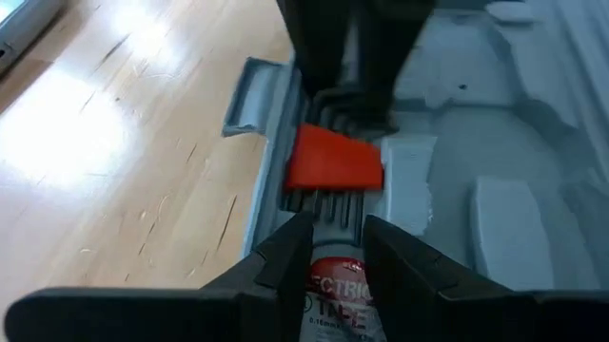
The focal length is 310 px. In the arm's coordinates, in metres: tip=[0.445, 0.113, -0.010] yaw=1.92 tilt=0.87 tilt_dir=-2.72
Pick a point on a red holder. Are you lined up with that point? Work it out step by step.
Red holder: pixel (333, 161)
Spot straight below the gripper: (335, 228)
Gap right in the picture ≈ 0.001 m
Gap up in the picture ≈ 0.025 m
Picture right, in the arm's axes = (cos(yaw), sin(yaw)) = (cos(1.92), sin(1.92)) = (-0.342, 0.940)
Picture up, in the arm's axes = (-sin(yaw), cos(yaw)) = (-0.940, -0.342)
Move = gap right × picture right + gap up × picture up = 0.001 × (-0.342, 0.940) + 0.025 × (-0.940, -0.342) = (-0.024, -0.008) m
New position = tip + move = (0.445, 0.113) + (-0.024, -0.008) = (0.421, 0.105) m
Distance to move = √((-0.024)² + (-0.008)²) = 0.025 m
Lined up (within 0.02 m)? 0.025 ≥ 0.02, so no
